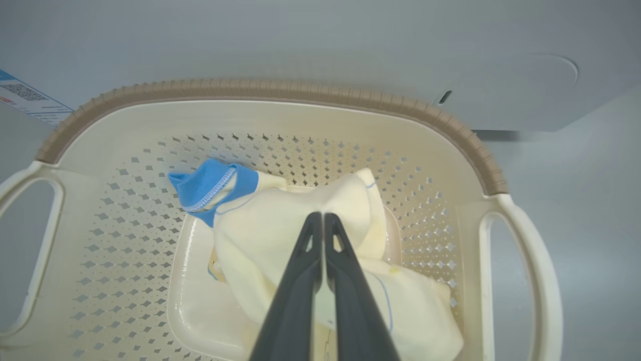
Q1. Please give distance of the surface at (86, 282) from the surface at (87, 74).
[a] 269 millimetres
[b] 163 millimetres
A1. [b]

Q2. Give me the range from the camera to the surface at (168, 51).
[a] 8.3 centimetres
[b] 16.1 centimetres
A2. [b]

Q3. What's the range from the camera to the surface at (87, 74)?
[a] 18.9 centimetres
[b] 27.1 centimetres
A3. [a]

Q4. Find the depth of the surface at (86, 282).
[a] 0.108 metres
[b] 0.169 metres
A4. [b]

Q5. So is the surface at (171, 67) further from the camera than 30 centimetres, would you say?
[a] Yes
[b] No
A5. [b]

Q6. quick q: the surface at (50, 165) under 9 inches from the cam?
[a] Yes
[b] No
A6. [a]

